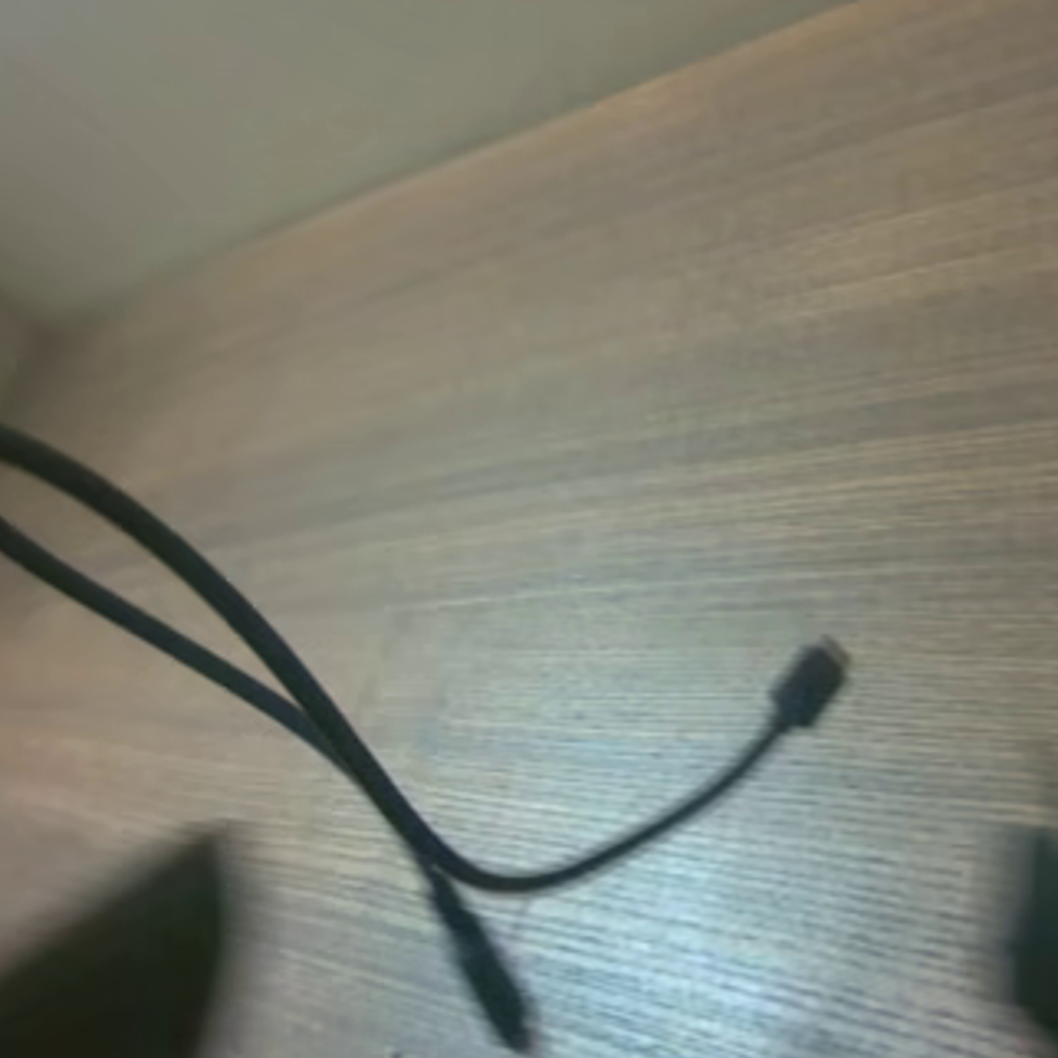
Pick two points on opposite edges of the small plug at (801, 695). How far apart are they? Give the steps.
True size: about 2.5 cm
Endpoints: (779, 726), (838, 647)
Size in pixels = sqrt((838 - 779)^2 + (726 - 647)^2) = 99 px
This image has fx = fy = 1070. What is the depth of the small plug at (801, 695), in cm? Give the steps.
Depth = focal length * true size / size in pixels = 1070 * 2.5 / 99 = 27.0 cm
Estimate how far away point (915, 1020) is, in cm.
21.4
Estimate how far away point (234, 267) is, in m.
0.698
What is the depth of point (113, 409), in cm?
68.3
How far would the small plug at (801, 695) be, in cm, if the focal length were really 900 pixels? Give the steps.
Depth = focal length * true size / size in pixels = 900 * 2.5 / 99 = 22.7 cm
